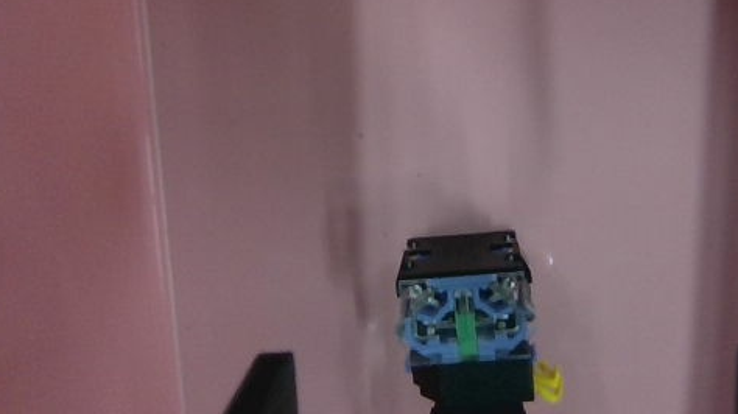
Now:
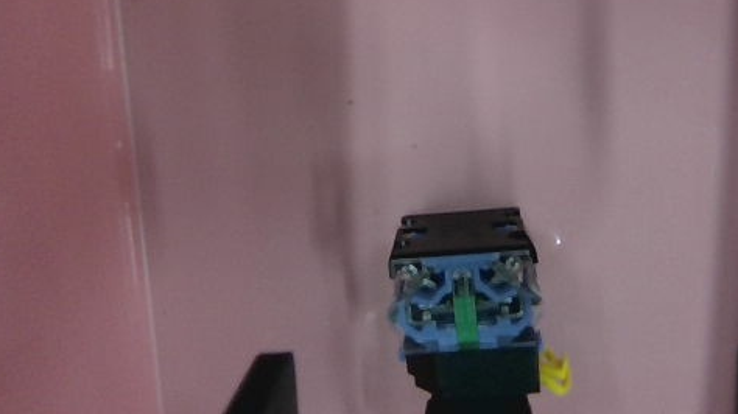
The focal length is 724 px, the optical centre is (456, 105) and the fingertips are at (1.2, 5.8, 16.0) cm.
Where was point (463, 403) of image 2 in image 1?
[463, 411]
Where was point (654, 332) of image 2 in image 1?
[639, 345]
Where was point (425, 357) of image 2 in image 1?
[430, 368]
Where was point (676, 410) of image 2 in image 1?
out of view
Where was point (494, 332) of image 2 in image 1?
[492, 346]
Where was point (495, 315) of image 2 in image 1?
[493, 330]
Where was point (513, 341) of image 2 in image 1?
[509, 354]
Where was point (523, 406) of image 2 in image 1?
out of view
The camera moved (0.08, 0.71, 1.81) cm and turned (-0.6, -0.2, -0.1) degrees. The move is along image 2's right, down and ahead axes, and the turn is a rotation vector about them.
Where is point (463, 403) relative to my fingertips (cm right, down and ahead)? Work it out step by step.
Match in image 1: (463, 411)
Lens distortion: small
Without the rotation = (463, 411) rotated by (0.6, 0.2, 0.1) degrees = (465, 402)
Shift in x = 465 - 463 = 2 px, too small to triangulate
Depth by eye: about 17.3 cm
Right of the camera = (x - centre x) * depth / focal length = (463 - 456) * 17.3 / 724 = 0.2 cm
Down from the camera = (y - centre y) * depth / focal length = (403 - 105) * 17.3 / 724 = 7.1 cm
From the fingertips = (right, down, depth) - fingertips = (0.2, 7.1, 17.3) - (1.2, 5.8, 16.0) = (-1.0, 1.3, 1.3) cm
Is that point where the fingertips would close? maybe
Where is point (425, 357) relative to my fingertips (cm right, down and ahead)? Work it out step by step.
Match in image 1: (430, 368)
Lens distortion: small
Without the rotation = (430, 368) rotated by (0.6, 0.2, 0.1) degrees = (432, 359)
Shift in x = 432 - 425 = 7 px, too small to triangulate
Depth by eye: about 17.1 cm
Right of the camera = (x - centre x) * depth / focal length = (425 - 456) * 17.1 / 724 = -0.7 cm
Down from the camera = (y - centre y) * depth / focal length = (357 - 105) * 17.1 / 724 = 6.0 cm
From the fingertips = (right, down, depth) - fingertips = (-0.7, 6.0, 17.1) - (1.2, 5.8, 16.0) = (-1.9, 0.2, 1.1) cm
Is that point where the fingertips would close? maybe
